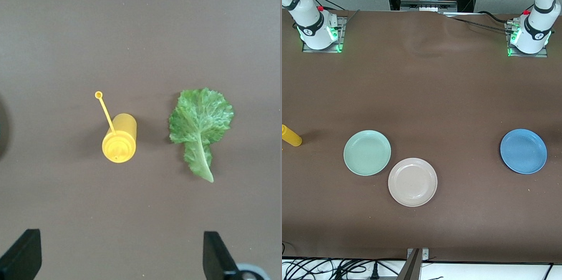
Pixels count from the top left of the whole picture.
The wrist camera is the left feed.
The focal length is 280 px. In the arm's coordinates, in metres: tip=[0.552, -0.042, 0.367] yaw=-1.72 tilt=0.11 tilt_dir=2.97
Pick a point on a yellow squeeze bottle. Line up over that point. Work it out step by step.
Yellow squeeze bottle: pixel (119, 137)
Going straight down, the gripper lands at: (133, 143)
Gap right in the image ≈ -0.020 m
Gap up in the image ≈ 0.010 m
Image right, in the arm's axes = (cos(yaw), sin(yaw)) = (cos(-1.72), sin(-1.72)) = (-0.149, -0.989)
Image up, in the arm's axes = (-sin(yaw), cos(yaw)) = (0.989, -0.149)
Move = gap right × image right + gap up × image up = -0.020 × (-0.149, -0.989) + 0.010 × (0.989, -0.149) = (0.013, 0.018) m
New position = tip + move = (0.552, -0.042) + (0.013, 0.018) = (0.565, -0.024) m
Distance to move = √(0.013² + 0.018²) = 0.022 m
Already lined up (within 0.02 m)? 0.022 ≥ 0.02, so no
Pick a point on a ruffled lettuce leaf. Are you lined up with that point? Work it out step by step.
Ruffled lettuce leaf: pixel (201, 128)
Going straight down, the gripper lands at: (133, 143)
Gap right in the image ≈ 0.119 m
Gap up in the image ≈ -0.004 m
Image right, in the arm's axes = (cos(yaw), sin(yaw)) = (cos(-1.72), sin(-1.72)) = (-0.149, -0.989)
Image up, in the arm's axes = (-sin(yaw), cos(yaw)) = (0.989, -0.149)
Move = gap right × image right + gap up × image up = 0.119 × (-0.149, -0.989) + (-0.004) × (0.989, -0.149) = (-0.022, -0.117) m
New position = tip + move = (0.552, -0.042) + (-0.022, -0.117) = (0.530, -0.159) m
Distance to move = √((-0.022)² + (-0.117)²) = 0.119 m
Lined up (within 0.02 m)? 0.119 ≥ 0.02, so no
